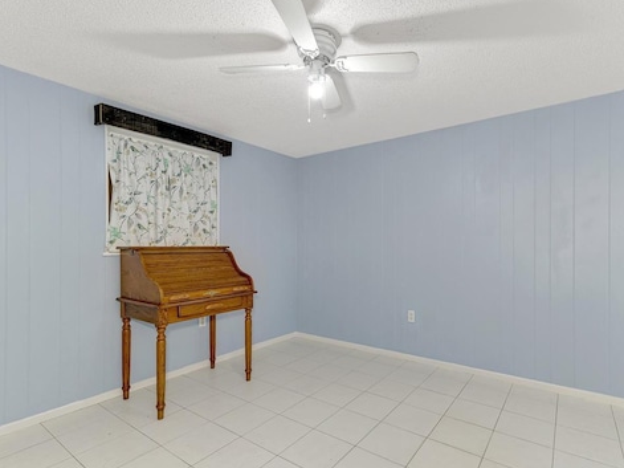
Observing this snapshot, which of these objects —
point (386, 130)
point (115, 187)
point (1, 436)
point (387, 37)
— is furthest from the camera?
point (386, 130)

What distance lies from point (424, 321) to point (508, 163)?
157 centimetres

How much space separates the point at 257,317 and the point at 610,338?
10.1 feet

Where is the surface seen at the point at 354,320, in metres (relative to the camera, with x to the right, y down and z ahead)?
(0.47, 0.93, 3.75)

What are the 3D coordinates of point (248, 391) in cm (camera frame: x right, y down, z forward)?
(-48, 122, 273)

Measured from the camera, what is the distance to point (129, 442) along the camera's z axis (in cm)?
209

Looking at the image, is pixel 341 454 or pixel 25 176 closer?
pixel 341 454

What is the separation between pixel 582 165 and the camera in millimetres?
2432

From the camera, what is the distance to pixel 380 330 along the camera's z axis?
3.54 m

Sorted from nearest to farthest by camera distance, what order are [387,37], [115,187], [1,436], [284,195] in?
[387,37] → [1,436] → [115,187] → [284,195]

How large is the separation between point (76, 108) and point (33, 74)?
27 cm

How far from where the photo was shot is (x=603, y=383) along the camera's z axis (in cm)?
232

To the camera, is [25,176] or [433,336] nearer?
[25,176]

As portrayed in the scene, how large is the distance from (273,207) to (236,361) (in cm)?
167

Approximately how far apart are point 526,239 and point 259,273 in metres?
2.58

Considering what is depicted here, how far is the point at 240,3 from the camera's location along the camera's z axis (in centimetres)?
159

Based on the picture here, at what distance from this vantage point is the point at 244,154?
12.2 ft

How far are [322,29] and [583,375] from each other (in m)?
2.88

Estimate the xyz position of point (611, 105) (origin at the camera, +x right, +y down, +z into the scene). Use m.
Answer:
(2.11, -0.90, 2.32)

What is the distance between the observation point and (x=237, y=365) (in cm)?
333

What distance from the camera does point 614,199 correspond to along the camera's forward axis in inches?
90.7

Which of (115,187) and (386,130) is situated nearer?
(115,187)

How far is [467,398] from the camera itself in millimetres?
2479
